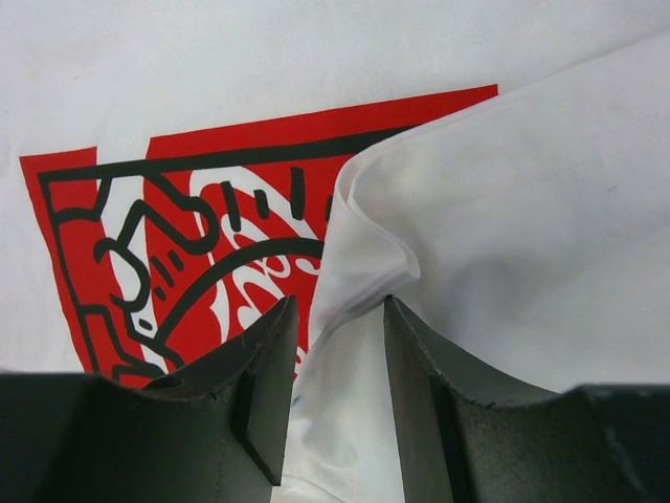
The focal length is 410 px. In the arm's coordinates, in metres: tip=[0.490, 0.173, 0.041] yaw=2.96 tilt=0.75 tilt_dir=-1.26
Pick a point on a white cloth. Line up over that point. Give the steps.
White cloth: pixel (513, 217)
Where the gripper would land: (355, 295)
Offset right in the picture ~ 0.055 m
Offset up in the picture ~ 0.033 m
Picture right, in the arm's axes = (cos(yaw), sin(yaw)) = (cos(2.96), sin(2.96)) = (-0.984, 0.181)
Picture up, in the arm's axes = (-sin(yaw), cos(yaw)) = (-0.181, -0.984)
Move = offset right * picture right + offset up * picture up = 0.055 * (-0.984, 0.181) + 0.033 * (-0.181, -0.984) = (-0.060, -0.023) m
Goal = tip + move = (0.490, 0.173) + (-0.060, -0.023) = (0.430, 0.150) m
Length of the move = sqrt((-0.060)**2 + (-0.023)**2) = 0.064 m
Lined up before the move (within 0.02 m)? 0.064 >= 0.02, so no
